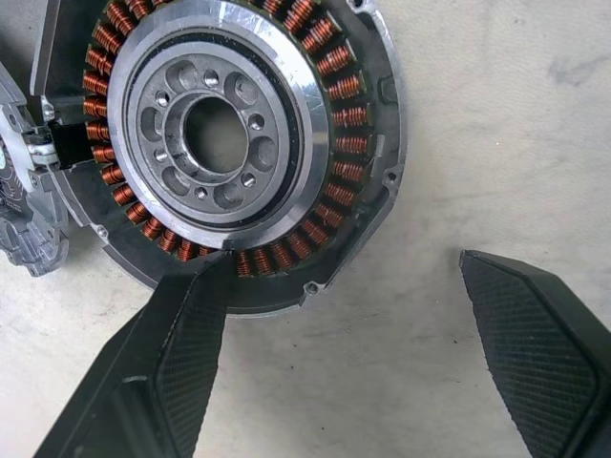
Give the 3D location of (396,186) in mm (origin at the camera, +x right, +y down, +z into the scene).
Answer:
(20, -10, 84)

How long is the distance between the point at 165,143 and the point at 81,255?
82mm

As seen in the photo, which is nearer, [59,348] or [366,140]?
[366,140]

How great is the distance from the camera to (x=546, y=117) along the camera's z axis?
3.61 inches

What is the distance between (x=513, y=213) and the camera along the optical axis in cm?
10.2

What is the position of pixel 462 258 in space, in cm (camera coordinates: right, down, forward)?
(4.4, 0.8, 10.6)

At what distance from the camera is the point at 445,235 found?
0.108 meters

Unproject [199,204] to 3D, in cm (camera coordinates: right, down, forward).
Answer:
(-2.9, -0.7, 10.2)

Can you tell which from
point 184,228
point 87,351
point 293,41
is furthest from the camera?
point 87,351

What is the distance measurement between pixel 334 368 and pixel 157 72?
111 mm

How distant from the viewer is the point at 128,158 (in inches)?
3.99

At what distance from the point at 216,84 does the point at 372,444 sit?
0.460 feet

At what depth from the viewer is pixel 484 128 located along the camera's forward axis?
0.097 metres

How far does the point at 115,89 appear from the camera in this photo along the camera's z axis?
9.5 centimetres

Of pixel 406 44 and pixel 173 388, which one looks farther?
pixel 406 44

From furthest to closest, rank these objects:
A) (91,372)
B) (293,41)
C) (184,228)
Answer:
(184,228), (293,41), (91,372)

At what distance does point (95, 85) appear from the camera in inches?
3.87

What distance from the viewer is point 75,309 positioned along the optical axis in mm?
168

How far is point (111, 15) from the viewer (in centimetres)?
9.0

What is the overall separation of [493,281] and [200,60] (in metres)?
0.085

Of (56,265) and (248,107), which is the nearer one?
(248,107)

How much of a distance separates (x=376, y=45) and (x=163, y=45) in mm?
49
